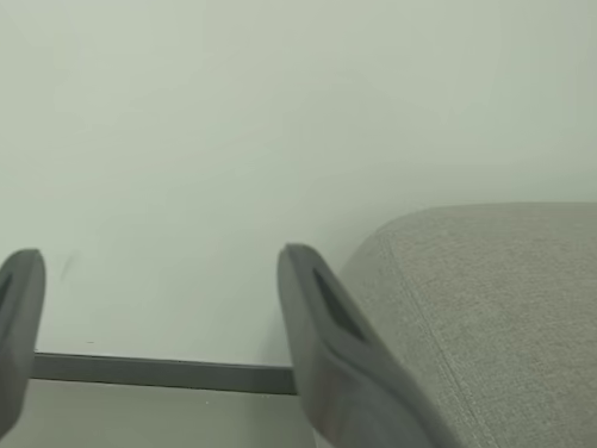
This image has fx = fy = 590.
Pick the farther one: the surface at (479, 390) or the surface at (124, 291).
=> the surface at (124, 291)
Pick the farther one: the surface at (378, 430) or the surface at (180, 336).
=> the surface at (180, 336)
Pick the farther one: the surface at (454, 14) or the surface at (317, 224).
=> the surface at (317, 224)
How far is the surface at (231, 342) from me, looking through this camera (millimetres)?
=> ~727 millimeters
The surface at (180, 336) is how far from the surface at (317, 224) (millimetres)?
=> ~221 millimeters
